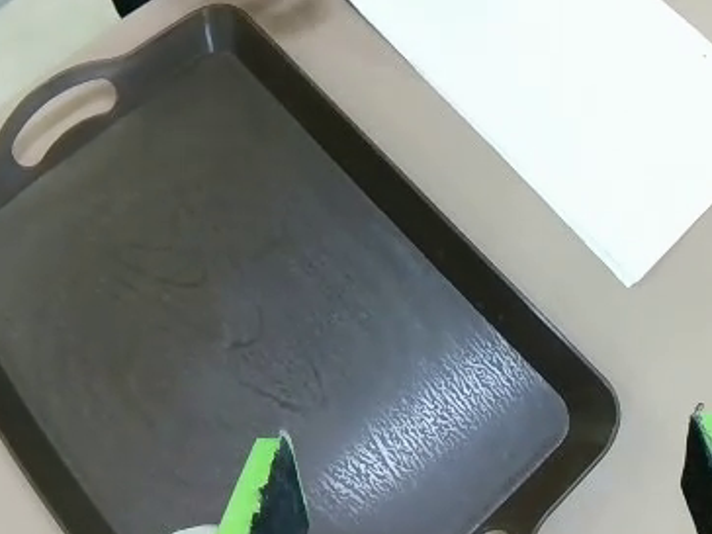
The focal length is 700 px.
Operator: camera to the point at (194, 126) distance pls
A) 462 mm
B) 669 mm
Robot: A
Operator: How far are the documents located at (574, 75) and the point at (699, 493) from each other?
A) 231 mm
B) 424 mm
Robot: B
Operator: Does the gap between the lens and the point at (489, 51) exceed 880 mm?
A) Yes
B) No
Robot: B
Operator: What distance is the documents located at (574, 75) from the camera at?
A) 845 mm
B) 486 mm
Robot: B
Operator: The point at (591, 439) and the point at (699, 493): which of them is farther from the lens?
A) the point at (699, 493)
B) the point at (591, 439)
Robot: B
